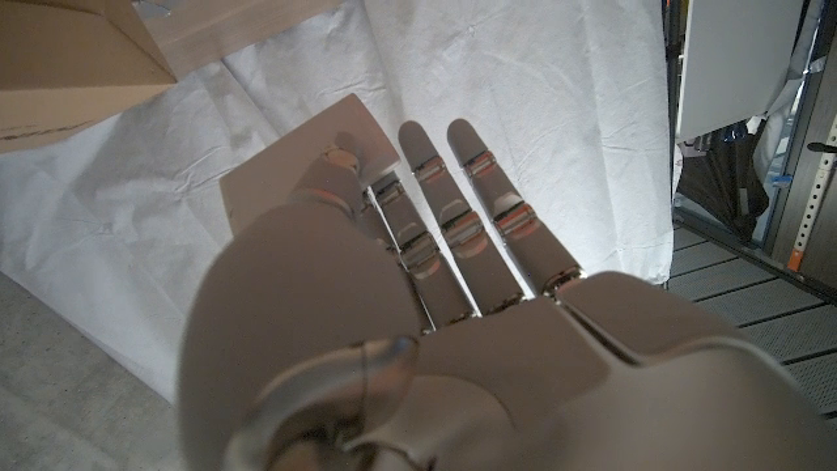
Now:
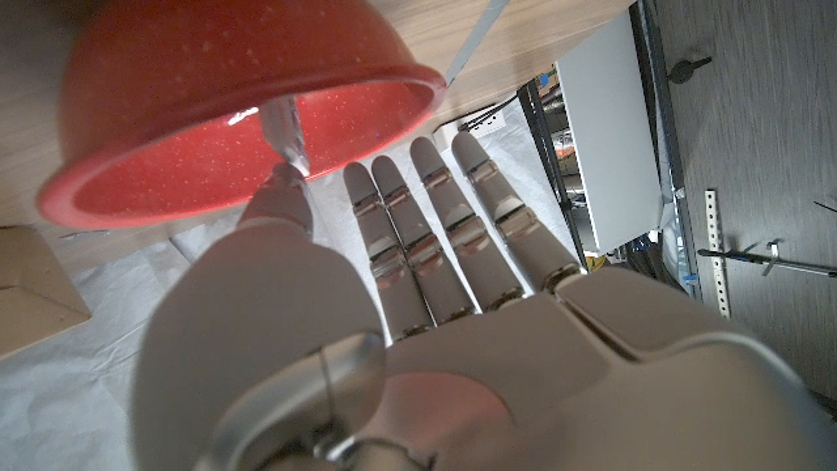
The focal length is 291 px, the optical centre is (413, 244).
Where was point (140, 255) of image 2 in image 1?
[196, 78]
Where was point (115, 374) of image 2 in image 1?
[194, 197]
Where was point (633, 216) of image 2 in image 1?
[737, 95]
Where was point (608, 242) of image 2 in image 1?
[692, 129]
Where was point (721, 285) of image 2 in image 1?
[819, 189]
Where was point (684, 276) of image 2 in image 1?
[773, 177]
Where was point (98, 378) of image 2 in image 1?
[181, 199]
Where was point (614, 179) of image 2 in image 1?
[729, 42]
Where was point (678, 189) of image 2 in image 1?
[816, 58]
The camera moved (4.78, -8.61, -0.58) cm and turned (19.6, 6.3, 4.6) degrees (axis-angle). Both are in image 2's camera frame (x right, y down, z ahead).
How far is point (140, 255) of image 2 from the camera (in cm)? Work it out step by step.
Same point in image 1: (196, 78)
Lens distortion: small, but non-square pixels can throw off triangulation
Depth ~ 61.4 cm
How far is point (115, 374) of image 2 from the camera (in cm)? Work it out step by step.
Same point in image 1: (194, 197)
Lens distortion: small, but non-square pixels can throw off triangulation
Depth ~ 61.8 cm
